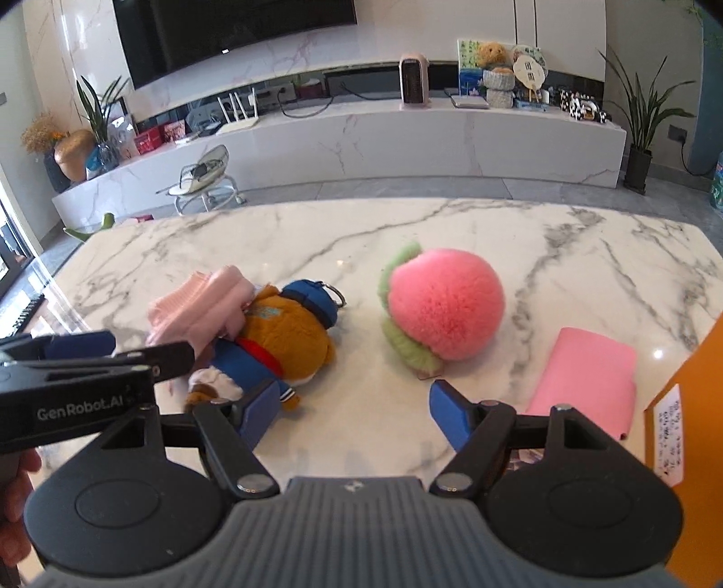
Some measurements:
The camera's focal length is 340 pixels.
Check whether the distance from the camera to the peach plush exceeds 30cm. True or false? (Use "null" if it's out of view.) false
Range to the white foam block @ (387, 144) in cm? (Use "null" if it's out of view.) null
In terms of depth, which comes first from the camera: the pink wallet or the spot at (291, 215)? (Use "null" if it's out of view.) the pink wallet
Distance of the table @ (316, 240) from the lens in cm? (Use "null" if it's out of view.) about 38.8cm
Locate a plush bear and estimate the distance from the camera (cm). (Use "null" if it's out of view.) (276, 344), 21.9cm
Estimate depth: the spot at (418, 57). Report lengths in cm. about 104.2cm
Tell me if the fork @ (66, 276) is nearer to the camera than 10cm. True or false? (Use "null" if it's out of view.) null
